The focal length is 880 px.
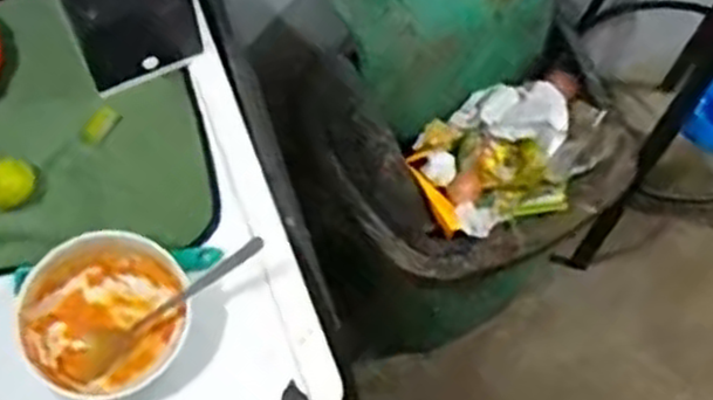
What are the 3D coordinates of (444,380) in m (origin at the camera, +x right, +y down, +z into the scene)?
(0.144, 0.301, 1.479)

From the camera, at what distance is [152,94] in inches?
31.35

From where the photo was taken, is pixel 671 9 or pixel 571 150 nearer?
pixel 571 150

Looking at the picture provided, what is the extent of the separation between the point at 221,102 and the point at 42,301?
0.864ft

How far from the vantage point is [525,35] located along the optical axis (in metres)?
1.08

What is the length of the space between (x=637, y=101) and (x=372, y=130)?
0.68 m

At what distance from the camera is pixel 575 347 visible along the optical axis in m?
1.65

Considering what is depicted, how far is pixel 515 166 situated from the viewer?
1.12 meters

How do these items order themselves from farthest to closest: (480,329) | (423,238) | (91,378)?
(480,329) > (423,238) > (91,378)

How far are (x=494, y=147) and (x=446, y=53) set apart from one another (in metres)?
0.14

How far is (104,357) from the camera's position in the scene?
0.67 metres

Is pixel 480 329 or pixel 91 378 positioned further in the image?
pixel 480 329

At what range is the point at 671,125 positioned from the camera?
1.26m

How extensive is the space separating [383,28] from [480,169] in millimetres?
217

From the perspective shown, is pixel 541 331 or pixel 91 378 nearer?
pixel 91 378

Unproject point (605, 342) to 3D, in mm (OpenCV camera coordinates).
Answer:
(453, 260, 1654)

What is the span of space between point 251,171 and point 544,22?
1.480 ft

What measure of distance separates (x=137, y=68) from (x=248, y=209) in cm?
16.5

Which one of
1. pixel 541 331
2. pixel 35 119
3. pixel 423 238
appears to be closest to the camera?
pixel 35 119

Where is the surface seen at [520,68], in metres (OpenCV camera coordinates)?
(0.202, -0.164, 1.113)

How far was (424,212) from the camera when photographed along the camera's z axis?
1.10 metres

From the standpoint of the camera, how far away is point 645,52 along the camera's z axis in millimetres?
1571

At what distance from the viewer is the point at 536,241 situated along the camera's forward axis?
1.12m
